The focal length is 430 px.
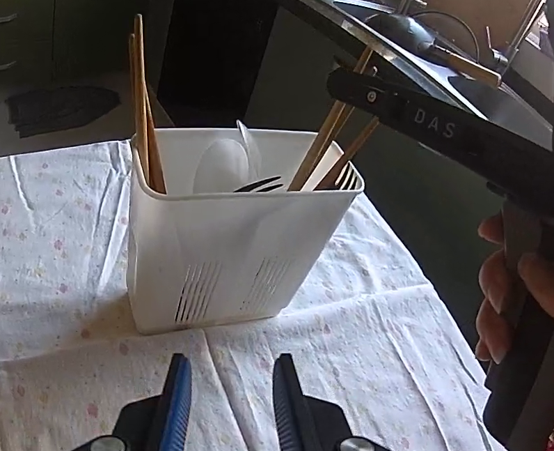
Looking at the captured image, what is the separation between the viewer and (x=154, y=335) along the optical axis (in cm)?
32.3

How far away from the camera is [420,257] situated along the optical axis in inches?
31.67

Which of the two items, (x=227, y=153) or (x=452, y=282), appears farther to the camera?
(x=452, y=282)

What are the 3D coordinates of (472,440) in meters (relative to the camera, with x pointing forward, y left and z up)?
(0.349, -0.197, -0.202)

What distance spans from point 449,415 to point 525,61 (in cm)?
106.2

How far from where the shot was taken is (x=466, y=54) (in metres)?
1.028

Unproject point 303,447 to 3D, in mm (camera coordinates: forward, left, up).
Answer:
(79, -6, -45)

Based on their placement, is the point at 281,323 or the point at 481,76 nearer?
the point at 281,323

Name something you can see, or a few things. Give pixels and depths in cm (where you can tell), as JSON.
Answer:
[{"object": "white utensil caddy", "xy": [235, 258], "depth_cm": 28.4}, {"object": "black fork", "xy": [259, 187]}]

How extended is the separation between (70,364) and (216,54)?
1190 mm

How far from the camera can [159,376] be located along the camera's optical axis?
1.004ft

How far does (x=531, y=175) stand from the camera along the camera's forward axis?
0.132 m

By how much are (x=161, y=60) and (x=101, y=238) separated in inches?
57.68

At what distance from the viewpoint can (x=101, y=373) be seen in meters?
0.291

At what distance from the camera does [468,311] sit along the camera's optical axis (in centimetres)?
72.7

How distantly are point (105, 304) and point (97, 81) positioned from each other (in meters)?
1.807

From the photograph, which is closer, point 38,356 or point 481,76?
point 38,356

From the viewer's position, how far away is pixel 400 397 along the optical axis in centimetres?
36.1
